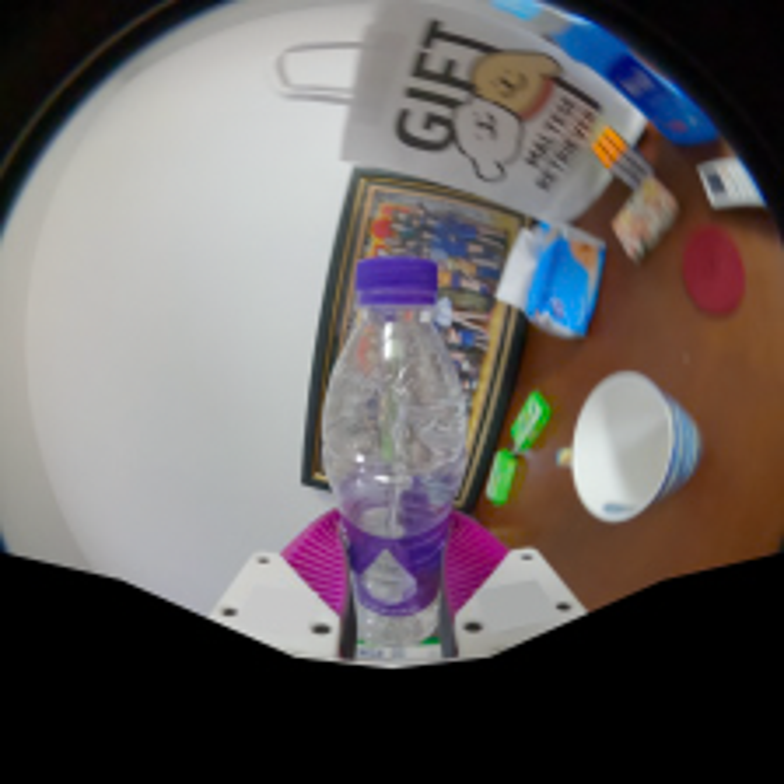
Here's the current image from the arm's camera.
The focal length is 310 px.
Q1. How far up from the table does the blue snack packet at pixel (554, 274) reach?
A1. 109 millimeters.

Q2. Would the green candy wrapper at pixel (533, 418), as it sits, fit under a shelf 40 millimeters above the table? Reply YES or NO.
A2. YES.

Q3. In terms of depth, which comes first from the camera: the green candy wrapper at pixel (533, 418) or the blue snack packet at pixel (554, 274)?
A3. The blue snack packet.

